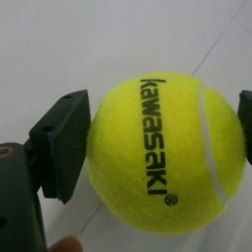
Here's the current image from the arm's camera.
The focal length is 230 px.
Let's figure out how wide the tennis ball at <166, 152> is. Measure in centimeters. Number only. 5.3
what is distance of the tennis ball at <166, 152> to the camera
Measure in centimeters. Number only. 6.3
